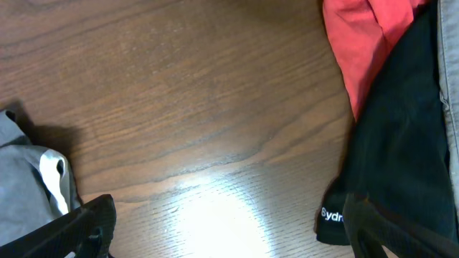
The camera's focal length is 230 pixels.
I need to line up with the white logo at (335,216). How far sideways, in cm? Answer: Right 11.7 cm
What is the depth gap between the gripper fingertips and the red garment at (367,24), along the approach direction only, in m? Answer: Approximately 0.178 m
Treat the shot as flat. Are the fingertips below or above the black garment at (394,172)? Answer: Below
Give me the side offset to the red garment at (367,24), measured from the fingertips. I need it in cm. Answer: Right 13.7 cm
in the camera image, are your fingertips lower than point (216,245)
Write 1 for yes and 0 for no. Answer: 0
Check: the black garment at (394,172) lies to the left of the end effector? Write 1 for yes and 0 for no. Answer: 0
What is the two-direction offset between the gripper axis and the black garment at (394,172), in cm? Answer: Right 17.3 cm; down 7.0 cm
